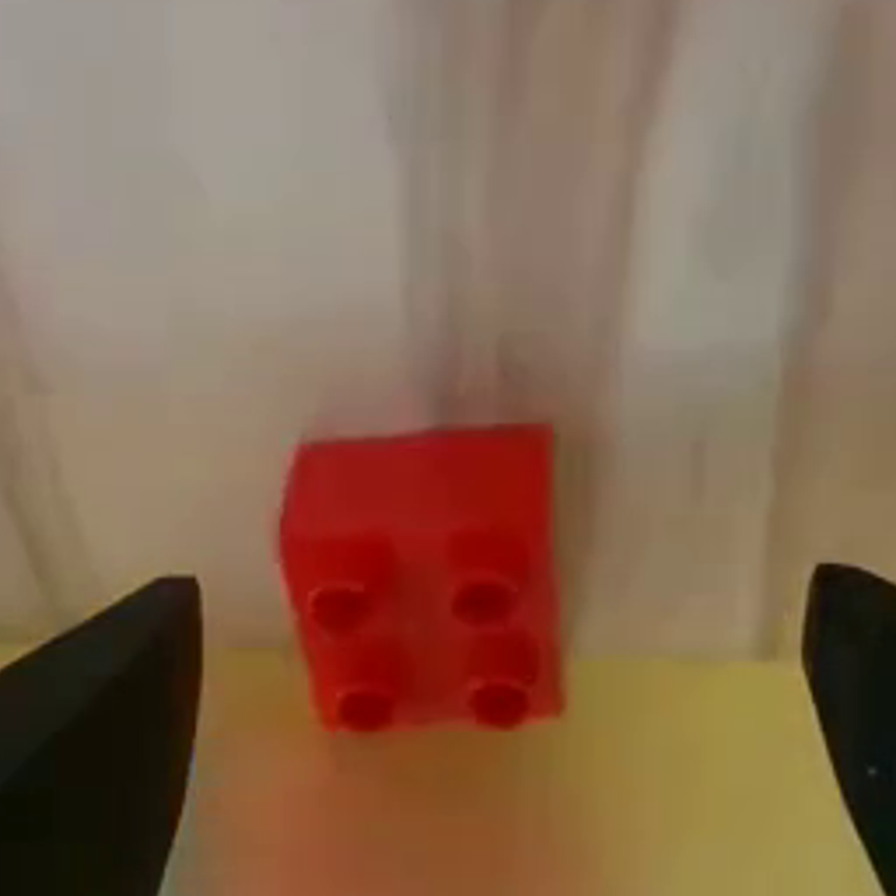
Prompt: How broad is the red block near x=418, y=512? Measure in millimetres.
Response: Around 29 millimetres across.

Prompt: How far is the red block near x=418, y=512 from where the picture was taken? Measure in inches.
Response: Roughly 5.0 inches from the viewpoint.

